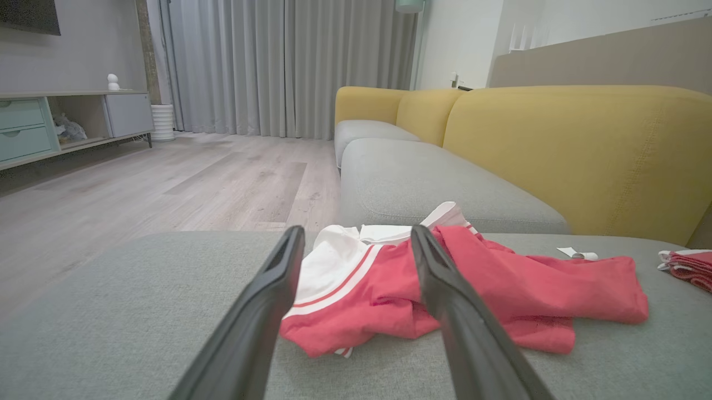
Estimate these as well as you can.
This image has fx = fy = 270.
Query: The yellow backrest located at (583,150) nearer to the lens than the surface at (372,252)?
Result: no
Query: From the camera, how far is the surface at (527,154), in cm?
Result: approx. 92.8 cm
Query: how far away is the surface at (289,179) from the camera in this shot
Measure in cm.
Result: approx. 188.4 cm
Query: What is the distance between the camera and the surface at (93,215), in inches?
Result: approx. 46.8 in
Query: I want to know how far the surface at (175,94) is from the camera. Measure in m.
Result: approx. 3.203 m
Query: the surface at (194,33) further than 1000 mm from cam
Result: yes
